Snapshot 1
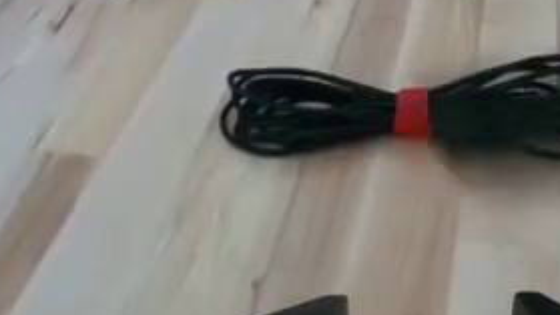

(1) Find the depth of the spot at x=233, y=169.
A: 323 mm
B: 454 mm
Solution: A: 323 mm
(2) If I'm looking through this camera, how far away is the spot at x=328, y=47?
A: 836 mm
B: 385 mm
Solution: B: 385 mm
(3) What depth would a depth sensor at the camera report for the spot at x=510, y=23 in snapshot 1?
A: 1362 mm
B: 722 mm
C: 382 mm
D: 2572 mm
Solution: C: 382 mm
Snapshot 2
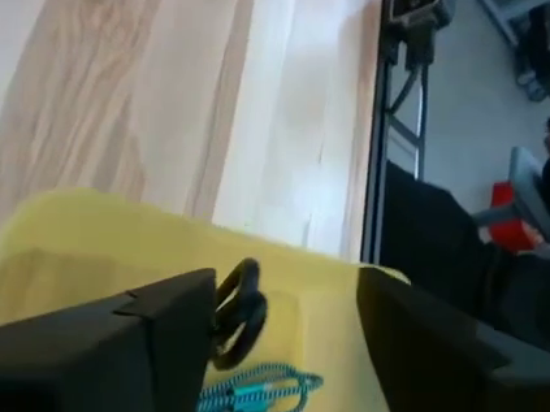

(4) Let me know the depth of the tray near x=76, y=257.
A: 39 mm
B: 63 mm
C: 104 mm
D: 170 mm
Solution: D: 170 mm
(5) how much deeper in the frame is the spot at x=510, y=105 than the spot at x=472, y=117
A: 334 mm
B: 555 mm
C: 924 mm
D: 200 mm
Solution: B: 555 mm
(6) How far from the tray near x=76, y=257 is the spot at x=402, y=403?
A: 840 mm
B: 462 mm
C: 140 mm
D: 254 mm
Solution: C: 140 mm
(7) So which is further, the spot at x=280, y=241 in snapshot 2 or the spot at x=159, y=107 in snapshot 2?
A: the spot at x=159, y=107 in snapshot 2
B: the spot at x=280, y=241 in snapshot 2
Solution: B: the spot at x=280, y=241 in snapshot 2
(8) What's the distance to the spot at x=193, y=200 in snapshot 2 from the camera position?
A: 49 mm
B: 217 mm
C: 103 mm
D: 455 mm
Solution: B: 217 mm
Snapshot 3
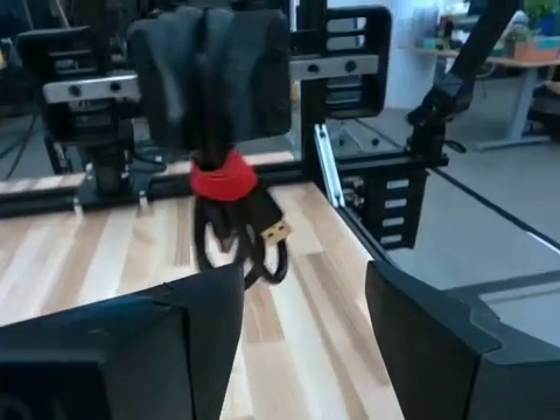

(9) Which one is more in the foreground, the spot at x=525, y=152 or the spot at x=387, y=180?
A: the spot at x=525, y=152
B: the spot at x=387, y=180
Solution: B: the spot at x=387, y=180
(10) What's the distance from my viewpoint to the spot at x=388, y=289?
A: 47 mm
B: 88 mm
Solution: B: 88 mm
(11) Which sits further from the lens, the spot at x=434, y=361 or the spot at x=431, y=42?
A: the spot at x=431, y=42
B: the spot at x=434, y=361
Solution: A: the spot at x=431, y=42
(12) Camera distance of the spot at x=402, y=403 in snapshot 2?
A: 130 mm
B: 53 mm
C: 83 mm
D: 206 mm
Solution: C: 83 mm
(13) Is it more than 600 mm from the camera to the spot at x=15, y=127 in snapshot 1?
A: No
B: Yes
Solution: A: No
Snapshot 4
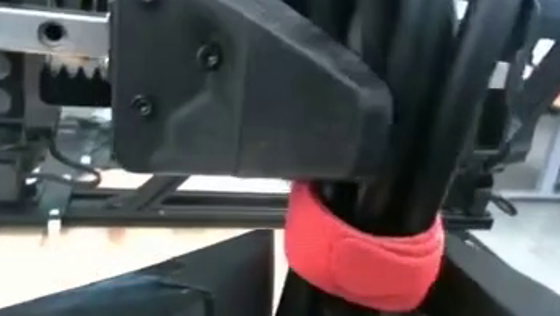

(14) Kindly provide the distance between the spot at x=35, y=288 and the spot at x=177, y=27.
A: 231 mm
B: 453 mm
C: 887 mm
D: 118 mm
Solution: B: 453 mm
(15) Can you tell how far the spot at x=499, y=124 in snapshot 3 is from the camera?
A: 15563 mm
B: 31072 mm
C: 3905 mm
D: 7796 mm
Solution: C: 3905 mm
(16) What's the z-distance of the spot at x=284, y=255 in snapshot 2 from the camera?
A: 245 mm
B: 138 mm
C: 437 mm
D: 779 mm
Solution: A: 245 mm
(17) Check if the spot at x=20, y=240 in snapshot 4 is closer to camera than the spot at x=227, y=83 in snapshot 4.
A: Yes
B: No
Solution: B: No
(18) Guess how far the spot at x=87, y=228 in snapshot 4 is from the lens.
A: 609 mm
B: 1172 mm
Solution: A: 609 mm
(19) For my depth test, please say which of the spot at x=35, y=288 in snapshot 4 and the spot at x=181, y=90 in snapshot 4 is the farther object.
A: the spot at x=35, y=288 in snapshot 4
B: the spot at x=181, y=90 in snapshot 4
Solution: A: the spot at x=35, y=288 in snapshot 4
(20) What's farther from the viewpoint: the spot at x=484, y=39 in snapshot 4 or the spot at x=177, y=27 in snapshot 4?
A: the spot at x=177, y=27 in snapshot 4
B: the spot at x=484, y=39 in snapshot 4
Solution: A: the spot at x=177, y=27 in snapshot 4
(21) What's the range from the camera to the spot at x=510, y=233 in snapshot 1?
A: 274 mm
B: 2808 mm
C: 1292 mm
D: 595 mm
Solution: A: 274 mm
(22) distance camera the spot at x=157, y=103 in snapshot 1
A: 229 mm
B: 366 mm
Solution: B: 366 mm
